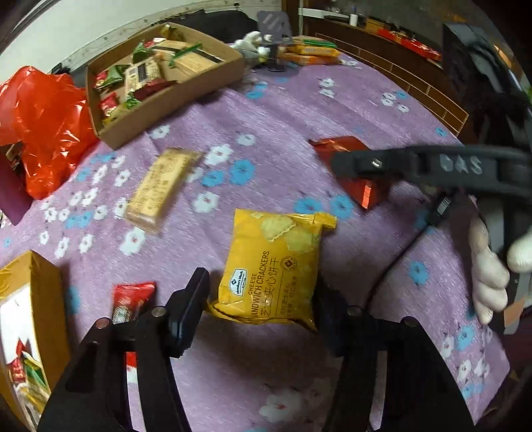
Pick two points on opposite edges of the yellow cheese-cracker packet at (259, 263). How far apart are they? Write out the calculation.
Actual size ≈ 5.0 cm
Edge pixels: (227, 257), (317, 274)
Size in pixels = √((317 − 227)² + (274 − 257)²) = 92 px
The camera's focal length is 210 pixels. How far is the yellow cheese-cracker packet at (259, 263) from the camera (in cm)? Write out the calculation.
Depth = focal length × actual size / size in pixels = 210 × 5.0 / 92 = 11.4 cm
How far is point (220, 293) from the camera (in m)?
0.103
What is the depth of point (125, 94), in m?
0.216
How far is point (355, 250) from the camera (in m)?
0.134
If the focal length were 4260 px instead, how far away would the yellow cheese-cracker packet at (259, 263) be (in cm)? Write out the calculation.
Depth = focal length × actual size / size in pixels = 4260 × 5.0 / 92 = 231.5 cm
